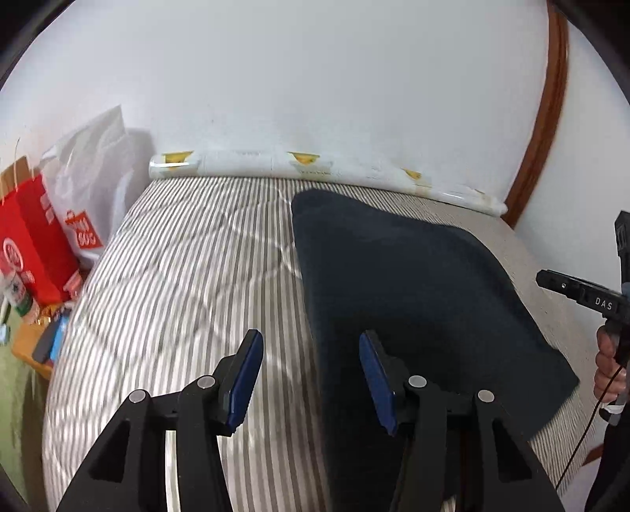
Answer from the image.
Operator: How far into the scene is point [267, 219], counting from the camera?
Options: 82.2 cm | 20.0 cm | 51.3 cm | 32.0 cm
Robot: 32.0 cm
Operator: How far into the scene is point [398, 190], counting from the camera?
Options: 45.9 cm | 133.3 cm | 78.2 cm | 27.0 cm
Robot: 45.9 cm
Operator: How far into the scene is point [421, 404], counting from the camera?
Options: 4.2 cm | 6.3 cm | 2.8 cm | 9.3 cm
Robot: 6.3 cm
Operator: How far into the scene is the striped mattress @ [189, 283], counting from the camera?
Options: 22.5 cm | 48.9 cm | 106.1 cm
Robot: 22.5 cm
